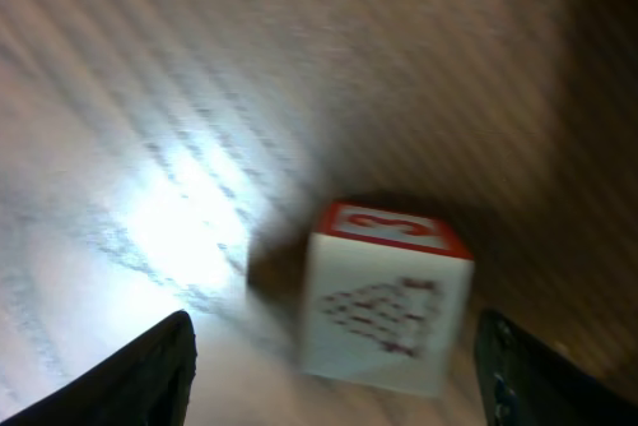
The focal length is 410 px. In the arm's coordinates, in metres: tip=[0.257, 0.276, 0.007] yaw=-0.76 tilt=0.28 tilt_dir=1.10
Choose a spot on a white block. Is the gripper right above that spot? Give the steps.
White block: at (389, 258)
Spot straight below the gripper: (326, 346)
Gap right in the image ~ 0.013 m
Gap up in the image ~ 0.024 m
Image right, in the arm's axes = (cos(yaw), sin(yaw)) = (cos(-0.76), sin(-0.76)) = (0.725, -0.689)
Image up, in the arm's axes = (-sin(yaw), cos(yaw)) = (0.689, 0.725)
Move = gap right * image right + gap up * image up = 0.013 * (0.725, -0.689) + 0.024 * (0.689, 0.725) = (0.026, 0.008) m
Goal = tip + move = (0.257, 0.276) + (0.026, 0.008) = (0.283, 0.284) m
Distance to move = sqrt(0.026**2 + 0.008**2) = 0.027 m
Lined up (within 0.02 m)? 0.027 >= 0.02, so no
